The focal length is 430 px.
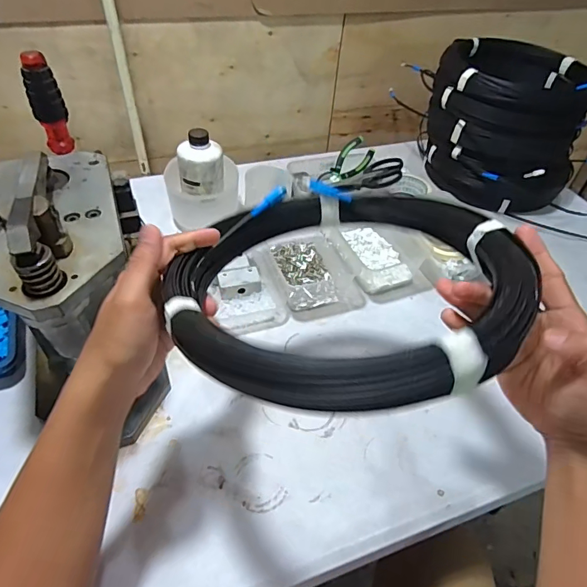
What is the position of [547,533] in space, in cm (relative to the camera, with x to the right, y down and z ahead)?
(20.1, 19.0, 34.2)

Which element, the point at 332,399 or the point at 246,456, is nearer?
the point at 332,399

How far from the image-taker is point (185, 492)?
0.47m

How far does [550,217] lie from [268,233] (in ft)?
2.13

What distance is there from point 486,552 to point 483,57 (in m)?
0.90

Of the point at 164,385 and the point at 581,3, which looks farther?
the point at 581,3

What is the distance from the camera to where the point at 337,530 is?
44.6 centimetres

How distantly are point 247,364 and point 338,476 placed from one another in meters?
0.28

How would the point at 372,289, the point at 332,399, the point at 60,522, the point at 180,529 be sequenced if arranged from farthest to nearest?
the point at 372,289 → the point at 180,529 → the point at 60,522 → the point at 332,399

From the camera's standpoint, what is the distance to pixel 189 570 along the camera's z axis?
41.4 cm

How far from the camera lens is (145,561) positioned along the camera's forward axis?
418 millimetres

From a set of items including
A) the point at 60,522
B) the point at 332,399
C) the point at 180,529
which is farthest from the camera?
the point at 180,529

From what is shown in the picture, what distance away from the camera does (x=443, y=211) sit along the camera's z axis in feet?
1.34

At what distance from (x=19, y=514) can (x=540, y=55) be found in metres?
1.08

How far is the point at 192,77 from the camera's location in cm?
88.7

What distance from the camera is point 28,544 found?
0.947 feet

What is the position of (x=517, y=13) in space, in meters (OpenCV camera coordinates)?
(0.520, -0.652, 1.007)

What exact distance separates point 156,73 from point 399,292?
25.11 inches

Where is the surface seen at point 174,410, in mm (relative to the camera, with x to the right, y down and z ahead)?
(-147, 144, 533)

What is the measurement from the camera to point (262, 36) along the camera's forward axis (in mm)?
874

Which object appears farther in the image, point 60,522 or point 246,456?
point 246,456

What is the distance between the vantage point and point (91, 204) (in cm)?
44.8

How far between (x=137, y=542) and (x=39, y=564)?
6.07 inches
